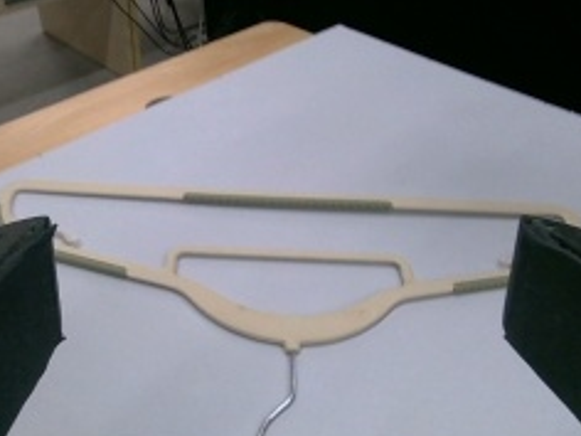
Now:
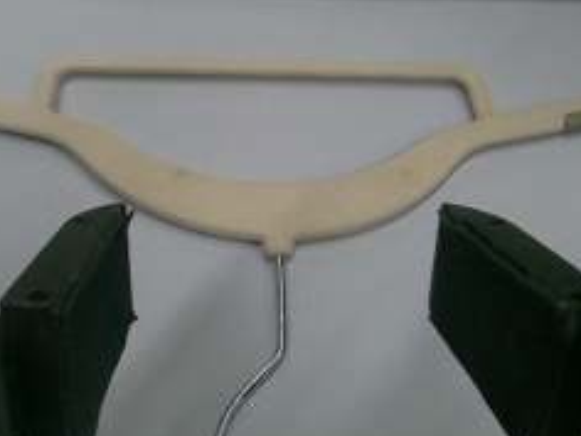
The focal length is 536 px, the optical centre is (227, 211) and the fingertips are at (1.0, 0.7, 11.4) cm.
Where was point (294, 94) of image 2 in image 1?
[303, 269]
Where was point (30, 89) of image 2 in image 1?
[162, 262]
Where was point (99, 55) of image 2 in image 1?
[198, 245]
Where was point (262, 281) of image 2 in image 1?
[283, 364]
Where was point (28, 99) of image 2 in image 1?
[161, 267]
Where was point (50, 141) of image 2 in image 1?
[174, 290]
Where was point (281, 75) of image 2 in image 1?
[296, 258]
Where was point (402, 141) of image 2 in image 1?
[361, 296]
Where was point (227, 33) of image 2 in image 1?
[267, 234]
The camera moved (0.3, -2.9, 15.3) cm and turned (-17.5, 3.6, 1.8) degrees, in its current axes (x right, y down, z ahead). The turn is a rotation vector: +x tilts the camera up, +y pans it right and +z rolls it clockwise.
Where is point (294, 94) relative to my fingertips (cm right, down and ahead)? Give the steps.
In image 1: (303, 269)
Lens distortion: small
Corrected for the turn = (303, 269) rotated by (17.5, -3.6, -1.8) degrees = (269, 102)
Shift in x = 269 - 294 = -25 px
Pixels from centre = 269 - 227 = 42 px
Depth = (focal length * move right - pixels from centre * move ahead) / shift = (536 * 0.3 - 42 * 15.3) / (-25) = (160.8 - 642.6) / (-25) = -481.8 / (-25) = 19.3 cm
Right of the camera = (x - centre x) * depth / focal length = (294 - 227) * 19.3 / 536 = 2.4 cm
Down from the camera = (y - centre y) * depth / focal length = (94 - 211) * 19.3 / 536 = -4.2 cm
Offset = (right, down, depth) - fingertips = (2.4, -4.2, 19.3) - (1.0, 0.7, 11.4) = (1.4, -4.9, 7.9) cm
Between the fingers? no
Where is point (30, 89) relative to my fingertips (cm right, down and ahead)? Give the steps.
In image 1: (162, 262)
Lens distortion: small
Corrected for the turn = (162, 262) rotated by (17.5, -3.6, -1.8) degrees = (125, 99)
Shift in x = 125 - 30 = 95 px
Pixels from centre = 125 - 227 = -102 px
Depth = (focal length * move right - pixels from centre * move ahead) / shift = (536 * 0.3 - (-102) * 15.3) / 95 = (160.8 - (-1560.6)) / 95 = 1721.4 / 95 = 18.1 cm
Right of the camera = (x - centre x) * depth / focal length = (30 - 227) * 18.1 / 536 = -6.7 cm
Down from the camera = (y - centre y) * depth / focal length = (89 - 211) * 18.1 / 536 = -4.1 cm
Offset = (right, down, depth) - fingertips = (-6.7, -4.1, 18.1) - (1.0, 0.7, 11.4) = (-7.7, -4.8, 6.7) cm
Between the fingers? no
